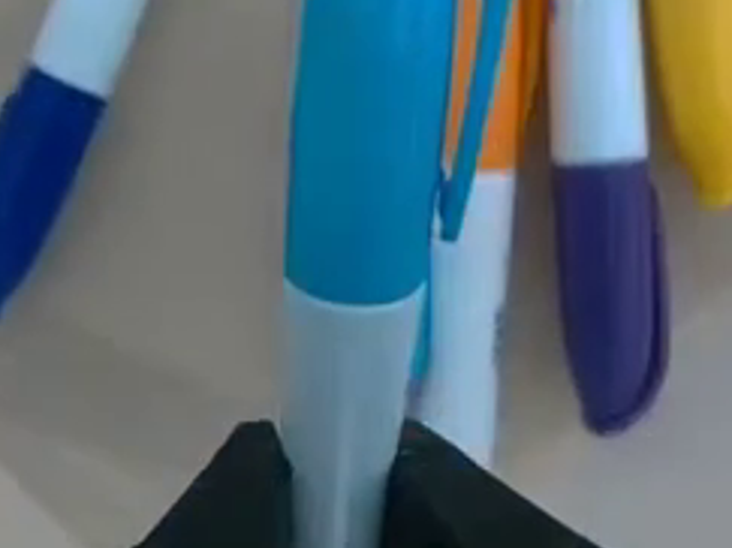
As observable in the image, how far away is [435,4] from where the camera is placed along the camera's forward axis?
0.251 ft

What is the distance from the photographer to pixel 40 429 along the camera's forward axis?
0.156 meters

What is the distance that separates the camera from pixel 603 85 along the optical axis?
13.2 centimetres

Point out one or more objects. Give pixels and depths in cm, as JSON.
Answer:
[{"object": "light-blue-capped marker", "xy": [384, 43], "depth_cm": 7.6}]

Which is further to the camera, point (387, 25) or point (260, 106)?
point (260, 106)

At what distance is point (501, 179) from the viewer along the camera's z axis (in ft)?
0.444

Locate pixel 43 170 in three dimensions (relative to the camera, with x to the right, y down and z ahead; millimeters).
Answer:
(-46, -15, 136)

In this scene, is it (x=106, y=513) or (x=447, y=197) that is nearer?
(x=447, y=197)

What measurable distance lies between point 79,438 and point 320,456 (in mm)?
77

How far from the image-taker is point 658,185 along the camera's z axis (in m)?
0.144

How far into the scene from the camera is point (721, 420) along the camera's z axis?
0.150 m

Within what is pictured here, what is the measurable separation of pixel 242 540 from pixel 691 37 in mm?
91

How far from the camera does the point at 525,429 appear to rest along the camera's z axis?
5.90 inches

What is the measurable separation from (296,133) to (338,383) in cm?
2.3

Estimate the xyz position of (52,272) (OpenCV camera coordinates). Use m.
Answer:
(-0.050, 0.000, 0.151)

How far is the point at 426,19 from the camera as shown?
0.077 meters

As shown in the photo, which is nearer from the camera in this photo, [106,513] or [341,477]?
[341,477]

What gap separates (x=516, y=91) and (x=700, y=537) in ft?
0.242
